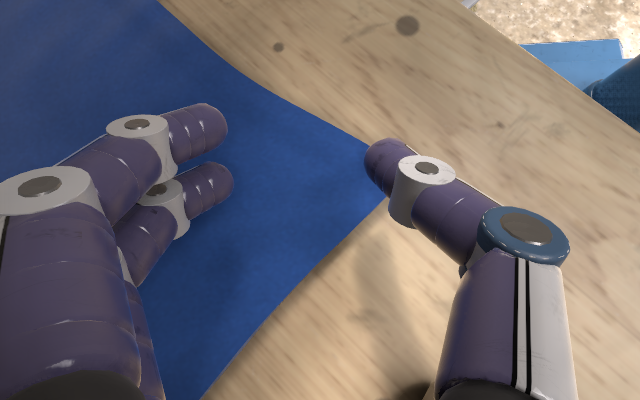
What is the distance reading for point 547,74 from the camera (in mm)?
166

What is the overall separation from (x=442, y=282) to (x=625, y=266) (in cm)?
8.2

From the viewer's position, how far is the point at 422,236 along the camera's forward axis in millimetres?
153

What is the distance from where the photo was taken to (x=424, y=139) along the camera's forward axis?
16.2 centimetres

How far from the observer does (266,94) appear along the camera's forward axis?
16.4 cm

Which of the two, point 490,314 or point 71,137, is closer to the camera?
point 490,314

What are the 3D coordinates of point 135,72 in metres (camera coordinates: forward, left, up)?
(0.170, 0.095, 0.066)

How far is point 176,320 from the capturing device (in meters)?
0.146

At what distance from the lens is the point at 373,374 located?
0.142m

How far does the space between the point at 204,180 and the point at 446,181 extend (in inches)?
3.22

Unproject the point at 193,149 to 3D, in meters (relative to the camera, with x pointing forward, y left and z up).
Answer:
(0.105, 0.040, 0.016)

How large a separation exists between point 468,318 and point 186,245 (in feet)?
0.413

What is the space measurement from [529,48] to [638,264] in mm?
1012

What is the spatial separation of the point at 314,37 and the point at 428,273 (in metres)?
0.133

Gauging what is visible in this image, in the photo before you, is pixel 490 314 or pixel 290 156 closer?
pixel 490 314

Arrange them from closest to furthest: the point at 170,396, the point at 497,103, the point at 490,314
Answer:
the point at 490,314 < the point at 170,396 < the point at 497,103

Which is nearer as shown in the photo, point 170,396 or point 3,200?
point 3,200

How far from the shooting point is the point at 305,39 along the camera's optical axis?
0.573ft

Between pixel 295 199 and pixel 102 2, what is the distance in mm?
153

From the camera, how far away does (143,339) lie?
0.072 meters

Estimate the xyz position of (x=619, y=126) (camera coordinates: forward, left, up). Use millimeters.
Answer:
(160, -145, 36)

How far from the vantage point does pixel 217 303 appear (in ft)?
0.479

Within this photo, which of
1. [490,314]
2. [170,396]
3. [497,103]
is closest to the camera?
[490,314]
